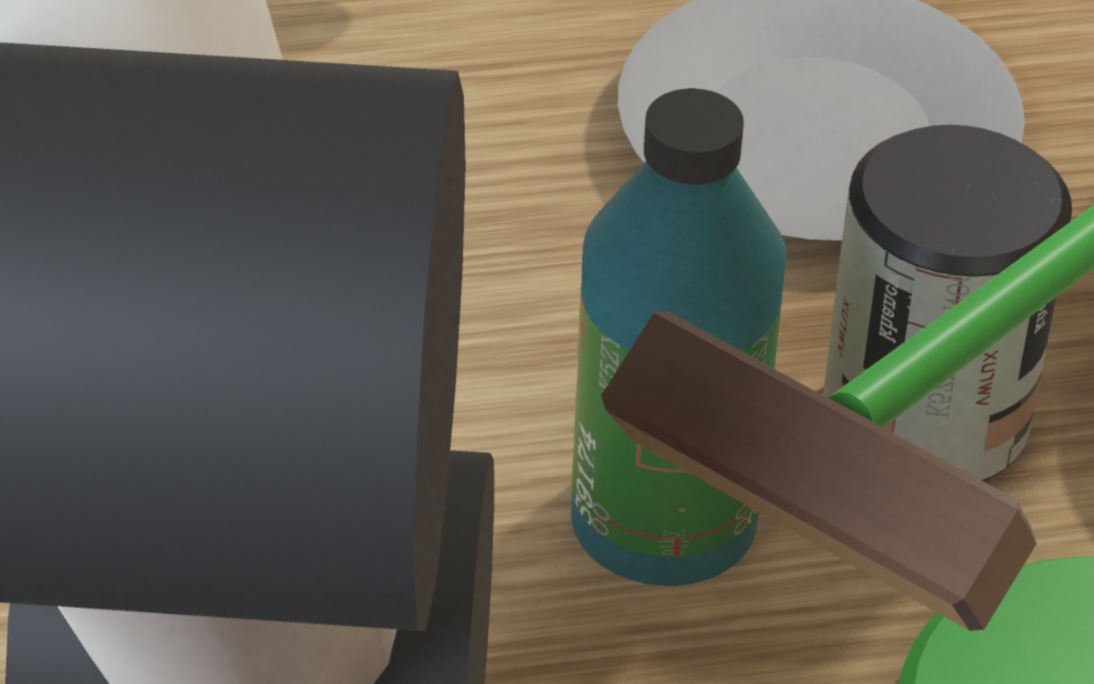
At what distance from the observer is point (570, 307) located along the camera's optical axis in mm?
1127

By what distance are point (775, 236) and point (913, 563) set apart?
1.176ft

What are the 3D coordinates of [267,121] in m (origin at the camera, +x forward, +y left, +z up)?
(0.529, 0.048, 0.038)

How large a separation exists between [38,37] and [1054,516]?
547 millimetres

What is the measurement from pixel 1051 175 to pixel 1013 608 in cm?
14.4

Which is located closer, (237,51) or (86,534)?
(86,534)

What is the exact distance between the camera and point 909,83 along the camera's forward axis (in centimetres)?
121.6

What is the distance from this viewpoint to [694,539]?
1016 millimetres

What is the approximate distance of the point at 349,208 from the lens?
516 millimetres

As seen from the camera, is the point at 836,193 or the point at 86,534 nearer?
the point at 86,534

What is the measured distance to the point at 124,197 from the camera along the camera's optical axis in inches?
20.36

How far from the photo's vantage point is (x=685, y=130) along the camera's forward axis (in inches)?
36.46

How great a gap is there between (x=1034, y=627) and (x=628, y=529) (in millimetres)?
137

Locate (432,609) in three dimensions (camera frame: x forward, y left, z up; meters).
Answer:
(0.738, 0.028, -0.064)

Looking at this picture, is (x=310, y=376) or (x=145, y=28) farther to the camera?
(x=145, y=28)

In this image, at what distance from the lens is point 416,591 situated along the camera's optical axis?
53.5cm

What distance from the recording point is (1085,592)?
3.314ft
